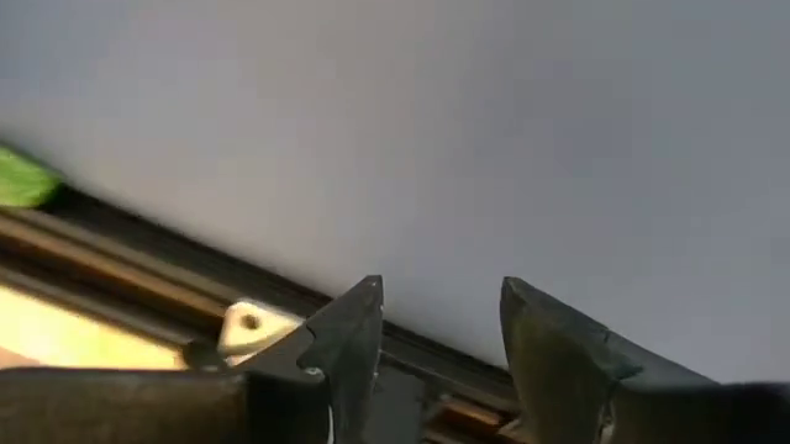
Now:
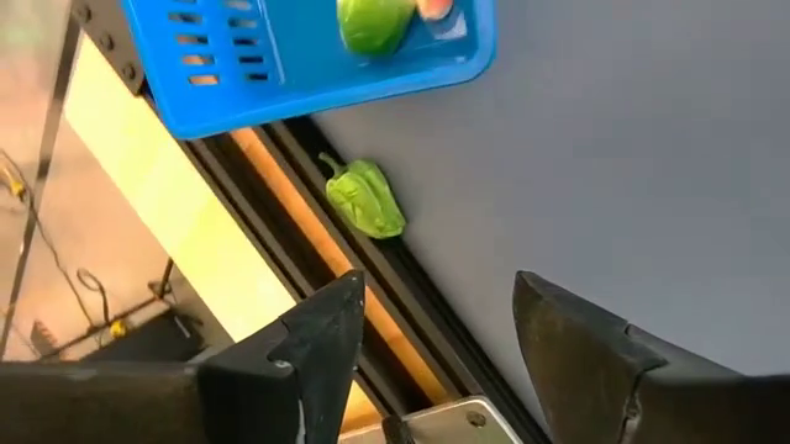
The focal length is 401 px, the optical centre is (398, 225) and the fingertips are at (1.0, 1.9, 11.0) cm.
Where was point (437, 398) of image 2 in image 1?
[211, 317]
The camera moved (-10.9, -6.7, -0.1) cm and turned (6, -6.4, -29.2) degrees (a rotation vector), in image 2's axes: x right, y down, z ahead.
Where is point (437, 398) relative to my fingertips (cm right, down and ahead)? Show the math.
Same point in image 1: (211, 317)
Lens distortion: small
Corrected for the turn = (211, 317) rotated by (-6, 6.4, 29.2) degrees = (229, 265)
Shift in x = 229 - 437 = -208 px
Pixels from centre = 229 - 398 = -169 px
Depth = (focal length * move right - pixels from centre * move ahead) / shift = (401 * (-10.9) - (-169) * (-0.1)) / (-208) = (-4370.9 - 16.9) / (-208) = -4387.8 / (-208) = 21.1 cm
Right of the camera = (x - centre x) * depth / focal length = (437 - 398) * 21.1 / 401 = 2.1 cm
Down from the camera = (y - centre y) * depth / focal length = (398 - 225) * 21.1 / 401 = 9.1 cm
Offset = (right, down, depth) - fingertips = (2.1, 9.1, 21.1) - (1.0, 1.9, 11.0) = (1.1, 7.2, 10.1) cm
Between the fingers? no
